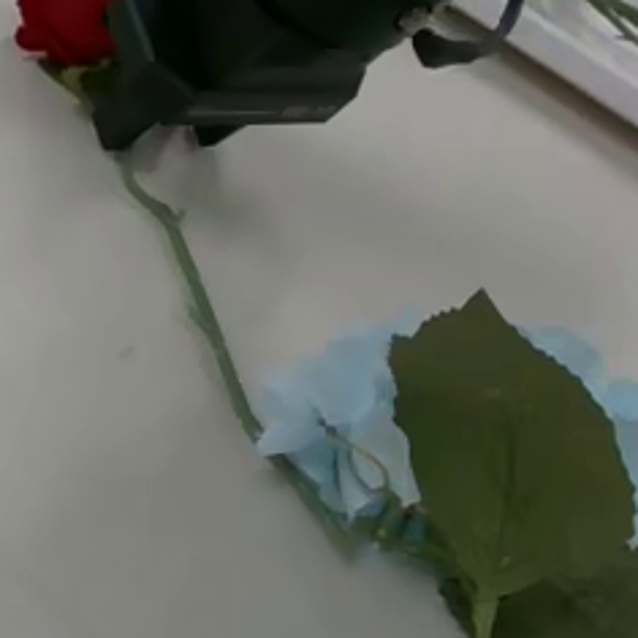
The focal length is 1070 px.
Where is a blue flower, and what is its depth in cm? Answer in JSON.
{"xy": [338, 416], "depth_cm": 35.9}
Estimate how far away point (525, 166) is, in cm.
62.5
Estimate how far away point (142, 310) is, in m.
0.43
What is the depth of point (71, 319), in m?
0.41
